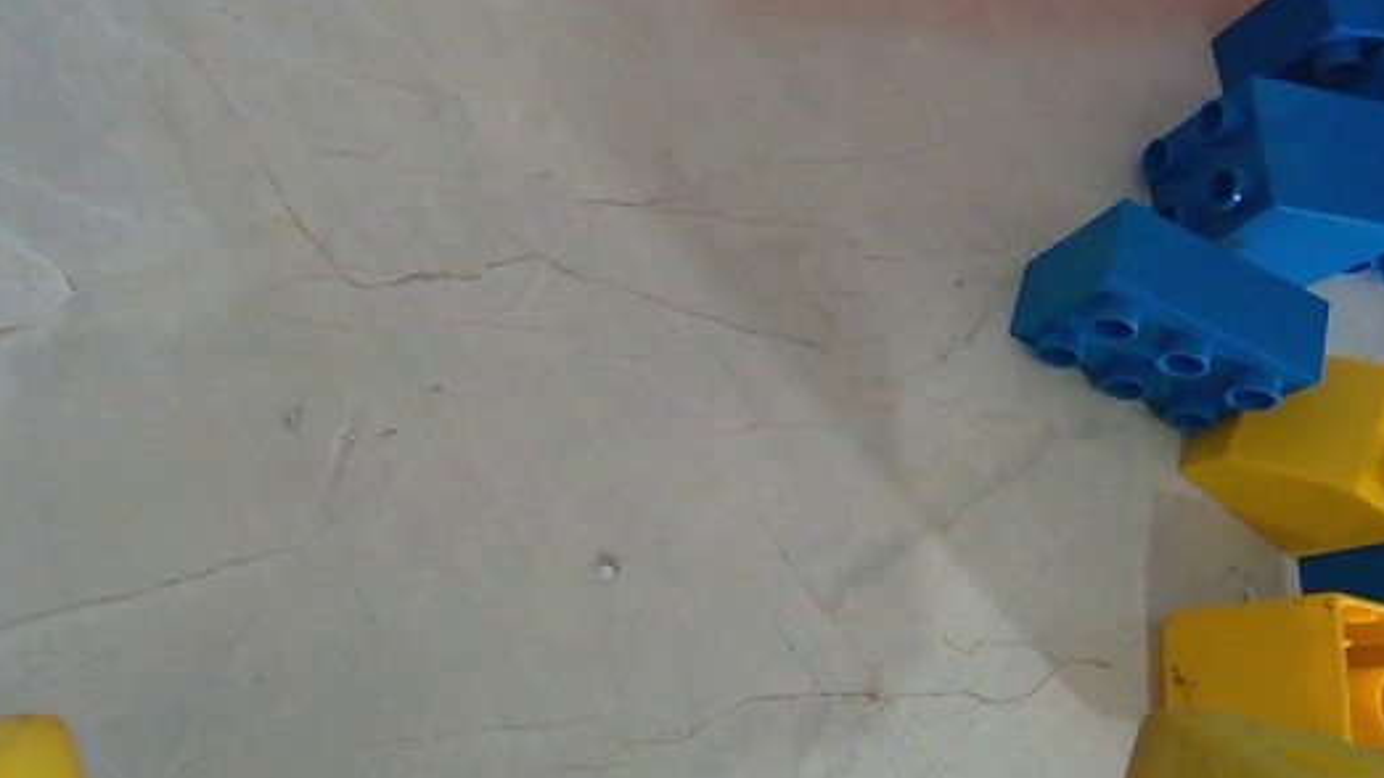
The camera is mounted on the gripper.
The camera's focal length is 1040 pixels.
What distance is there between the hollow yellow brick located at x=1335, y=469 and the square blue brick located at x=1165, y=316? Answer in mm. Leave out the unit. -> 45
Can you estimate how wide the square blue brick located at x=1165, y=316 actually is? Answer in mm. Leave out the unit. -> 35
